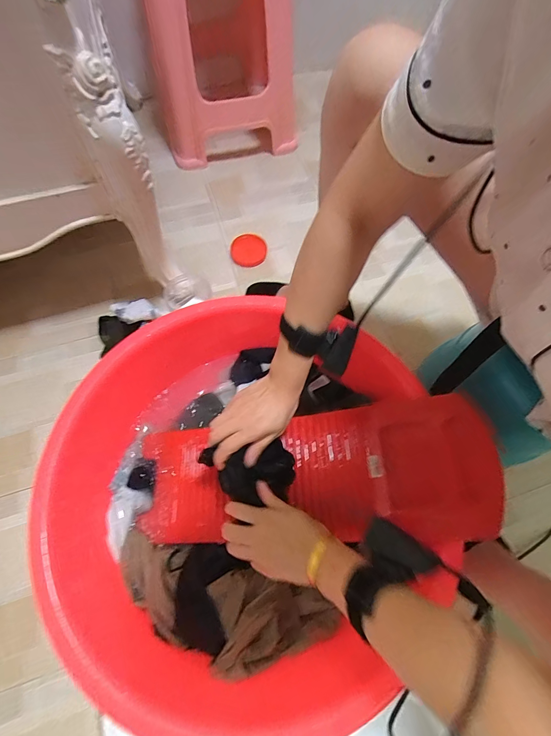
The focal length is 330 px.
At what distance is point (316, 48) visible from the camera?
106.8cm

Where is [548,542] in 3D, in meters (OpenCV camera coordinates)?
(0.506, 0.323, 0.604)

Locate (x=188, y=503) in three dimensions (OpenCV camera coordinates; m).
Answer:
(-0.147, 0.228, 0.550)

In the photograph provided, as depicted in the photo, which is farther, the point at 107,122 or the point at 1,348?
the point at 1,348

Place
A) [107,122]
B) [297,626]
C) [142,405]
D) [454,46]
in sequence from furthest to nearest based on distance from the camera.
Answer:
1. [142,405]
2. [297,626]
3. [107,122]
4. [454,46]

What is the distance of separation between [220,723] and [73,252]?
0.943 m

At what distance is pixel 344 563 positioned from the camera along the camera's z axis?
1.119 feet

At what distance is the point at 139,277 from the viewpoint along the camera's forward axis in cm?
97.9

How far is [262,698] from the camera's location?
0.402 metres

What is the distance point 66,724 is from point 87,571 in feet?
0.787

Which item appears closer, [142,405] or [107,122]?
[107,122]

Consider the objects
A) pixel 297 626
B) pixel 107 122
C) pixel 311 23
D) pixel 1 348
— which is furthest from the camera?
pixel 311 23

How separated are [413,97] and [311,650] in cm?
63.4

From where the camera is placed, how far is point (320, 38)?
41.74 inches

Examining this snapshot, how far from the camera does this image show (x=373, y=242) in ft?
1.209

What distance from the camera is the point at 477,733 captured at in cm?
19.8

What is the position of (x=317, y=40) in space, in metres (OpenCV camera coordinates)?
(0.134, -1.055, 1.052)

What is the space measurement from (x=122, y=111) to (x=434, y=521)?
2.203ft

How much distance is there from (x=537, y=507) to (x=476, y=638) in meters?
0.557

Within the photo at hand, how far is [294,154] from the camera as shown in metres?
1.004

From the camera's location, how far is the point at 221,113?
83.7 cm

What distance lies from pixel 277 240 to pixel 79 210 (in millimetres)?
467
